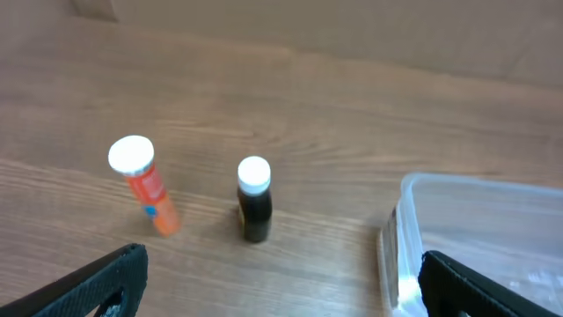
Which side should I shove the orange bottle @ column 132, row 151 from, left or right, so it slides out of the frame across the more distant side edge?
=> left
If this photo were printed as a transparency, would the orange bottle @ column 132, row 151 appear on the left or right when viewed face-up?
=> left
